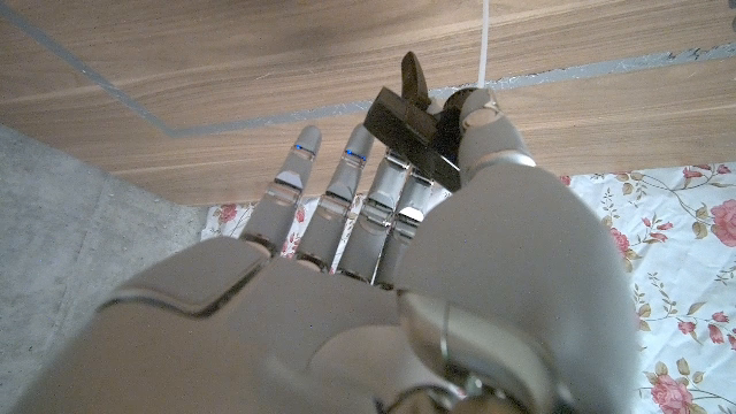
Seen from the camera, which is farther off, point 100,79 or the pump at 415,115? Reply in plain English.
Measured from the camera, the farther of point 100,79 and the pump at 415,115 is point 100,79.
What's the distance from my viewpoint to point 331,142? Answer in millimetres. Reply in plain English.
Measured from the camera, point 331,142 is 410mm away.
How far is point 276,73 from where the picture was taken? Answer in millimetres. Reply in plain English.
The camera is separated from point 276,73 by 291mm.
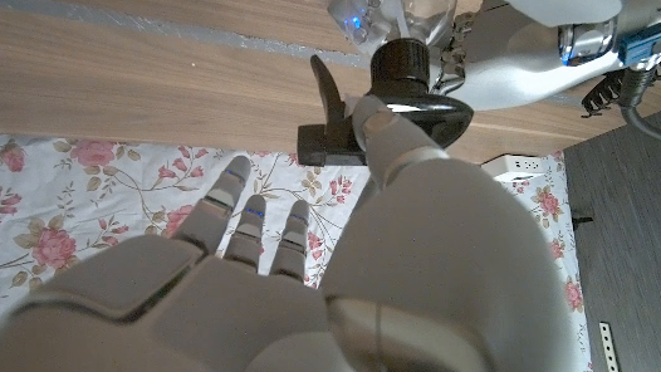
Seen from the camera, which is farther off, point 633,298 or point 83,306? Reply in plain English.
Measured from the camera, the farther of point 633,298 and point 83,306 is point 633,298.
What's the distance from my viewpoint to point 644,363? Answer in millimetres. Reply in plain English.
Measured from the camera, point 644,363 is 1414mm away.
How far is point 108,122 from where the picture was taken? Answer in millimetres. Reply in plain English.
The camera is separated from point 108,122 by 414mm.
